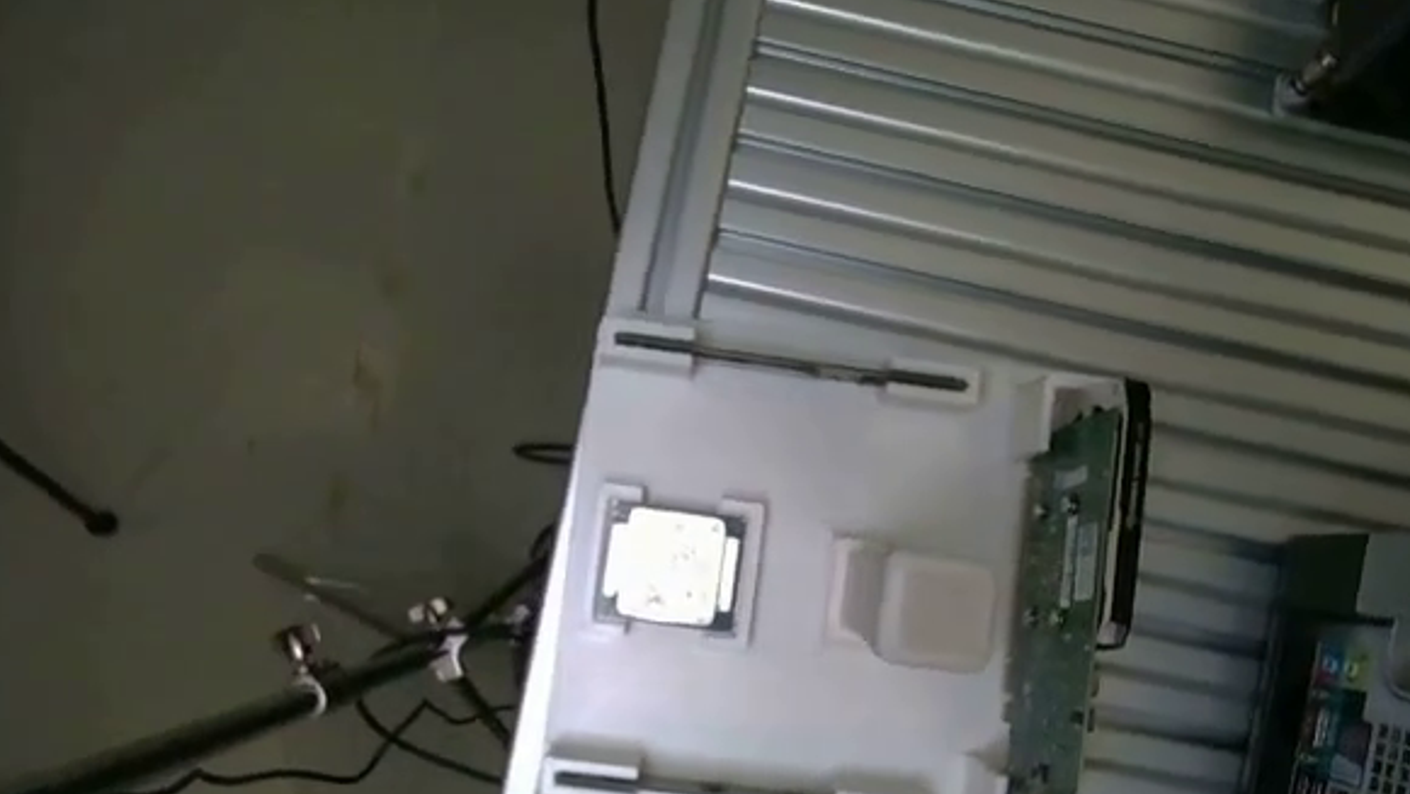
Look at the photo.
**Question:** If motion from the square processor chip at (671, 564)'s position to the green card at (1061, 634)'s position continued one more equal step, would it end up to the left or right of the green card at (1061, 634)?
**Answer:** Right.

**Question:** Suppose a light puff of air blows the square processor chip at (671, 564) slightly toward the camera's left. Do the square processor chip at (671, 564) and the green card at (1061, 634) end up further apart or closer together?
**Answer:** Further apart.

